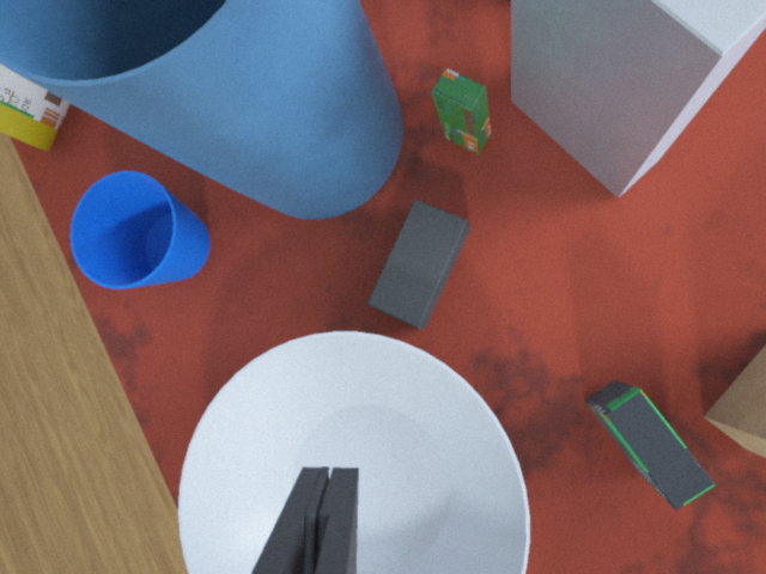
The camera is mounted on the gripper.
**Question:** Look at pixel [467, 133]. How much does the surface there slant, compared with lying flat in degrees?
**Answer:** 90°

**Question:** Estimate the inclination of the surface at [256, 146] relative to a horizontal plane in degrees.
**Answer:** 90°

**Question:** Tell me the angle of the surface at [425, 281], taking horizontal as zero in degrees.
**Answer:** 0°

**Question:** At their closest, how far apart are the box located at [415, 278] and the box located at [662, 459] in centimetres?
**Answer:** 9.0 centimeters

